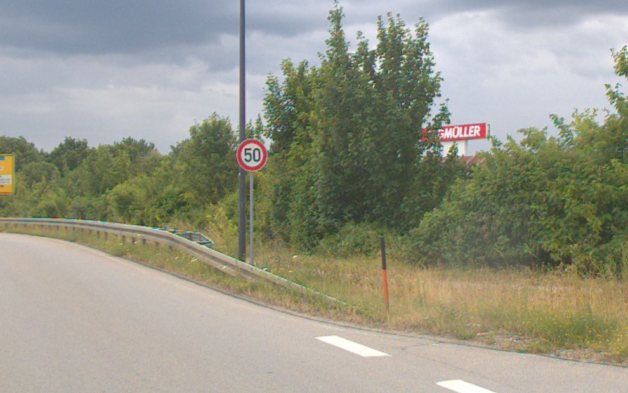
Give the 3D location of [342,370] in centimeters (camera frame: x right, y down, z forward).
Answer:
(25, 145, 899)

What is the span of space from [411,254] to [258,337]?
444 inches

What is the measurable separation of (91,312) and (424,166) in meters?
12.6

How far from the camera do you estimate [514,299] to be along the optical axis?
12459 mm

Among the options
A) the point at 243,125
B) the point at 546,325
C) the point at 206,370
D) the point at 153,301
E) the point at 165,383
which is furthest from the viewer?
the point at 243,125

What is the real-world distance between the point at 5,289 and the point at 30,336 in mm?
6613

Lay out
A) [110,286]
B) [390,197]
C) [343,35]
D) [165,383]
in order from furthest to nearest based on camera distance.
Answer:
[343,35] → [390,197] → [110,286] → [165,383]

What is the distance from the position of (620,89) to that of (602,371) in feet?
42.6

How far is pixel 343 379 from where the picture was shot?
8.48m

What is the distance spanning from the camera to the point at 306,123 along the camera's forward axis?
33319mm

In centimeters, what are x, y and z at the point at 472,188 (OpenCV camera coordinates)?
(327, -16, 2097)

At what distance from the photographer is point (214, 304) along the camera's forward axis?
14893mm

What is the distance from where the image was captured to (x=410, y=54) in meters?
25.6

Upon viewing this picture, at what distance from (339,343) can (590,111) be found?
13143mm

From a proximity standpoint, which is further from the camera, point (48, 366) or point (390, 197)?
point (390, 197)

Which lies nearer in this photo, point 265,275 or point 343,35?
point 265,275

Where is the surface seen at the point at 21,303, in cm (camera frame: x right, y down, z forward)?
(-445, 155, 1593)

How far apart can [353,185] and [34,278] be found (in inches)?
364

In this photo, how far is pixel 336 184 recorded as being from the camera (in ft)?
89.4

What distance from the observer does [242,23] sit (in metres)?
20.4

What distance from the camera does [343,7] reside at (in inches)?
1094

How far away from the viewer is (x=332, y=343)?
34.9 feet

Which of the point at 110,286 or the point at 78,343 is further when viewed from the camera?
the point at 110,286
